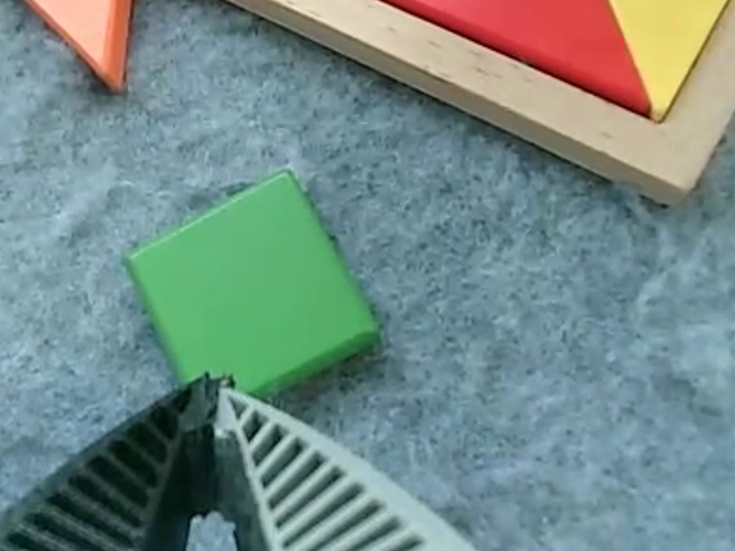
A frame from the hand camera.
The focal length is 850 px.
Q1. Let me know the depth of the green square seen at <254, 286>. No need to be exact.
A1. It's 15 cm away.

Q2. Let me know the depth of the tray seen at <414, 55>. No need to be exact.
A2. It's 16 cm away.

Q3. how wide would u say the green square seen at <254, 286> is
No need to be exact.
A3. Just about 4 cm.

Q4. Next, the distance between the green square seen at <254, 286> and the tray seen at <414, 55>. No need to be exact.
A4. Somewhere around 5 cm.

